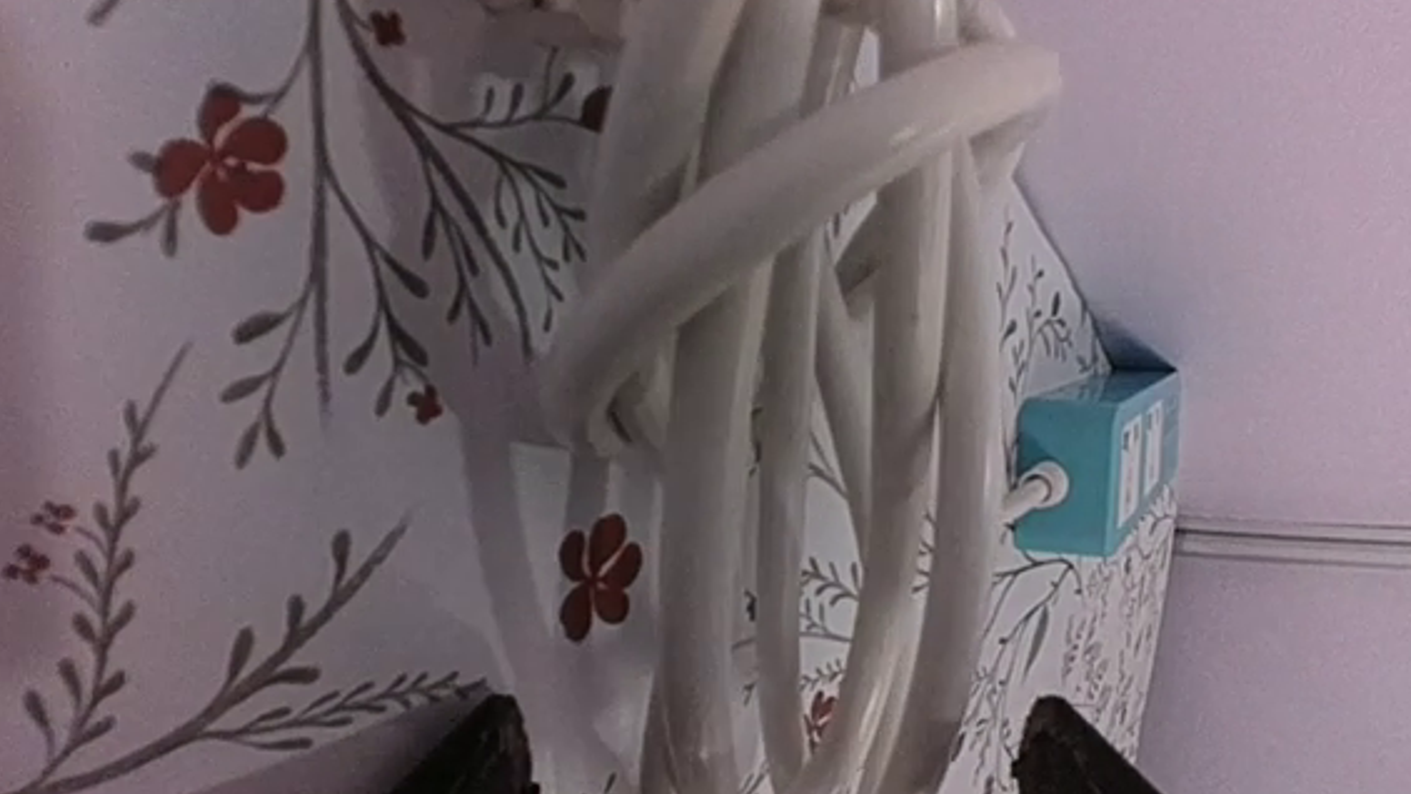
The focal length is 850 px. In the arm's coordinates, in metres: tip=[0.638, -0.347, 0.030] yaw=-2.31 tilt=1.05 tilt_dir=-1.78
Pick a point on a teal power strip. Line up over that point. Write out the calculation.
Teal power strip: pixel (1110, 428)
Spot straight below the gripper: (774, 748)
Gap right in the image ~ 0.175 m
Gap up in the image ~ 0.020 m
Image right, in the arm's axes = (cos(yaw), sin(yaw)) = (cos(-2.31), sin(-2.31)) = (-0.674, -0.739)
Image up, in the arm's axes = (-sin(yaw), cos(yaw)) = (0.739, -0.674)
Move = gap right * image right + gap up * image up = 0.175 * (-0.674, -0.739) + 0.020 * (0.739, -0.674) = (-0.103, -0.143) m
Target = tip + move = (0.638, -0.347) + (-0.103, -0.143) = (0.535, -0.490) m
Distance to move = sqrt((-0.103)**2 + (-0.143)**2) = 0.176 m
Lined up to begin with (within 0.02 m)? 0.176 >= 0.02, so no
